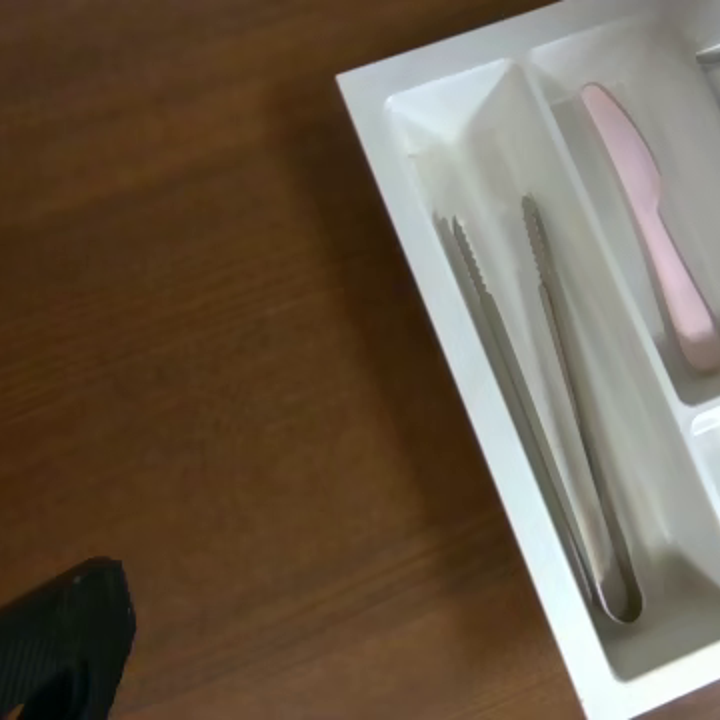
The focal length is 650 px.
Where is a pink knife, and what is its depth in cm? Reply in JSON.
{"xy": [625, 143], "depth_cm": 37.0}
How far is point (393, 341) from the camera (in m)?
0.357
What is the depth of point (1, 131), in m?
0.368
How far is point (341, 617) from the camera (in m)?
0.336
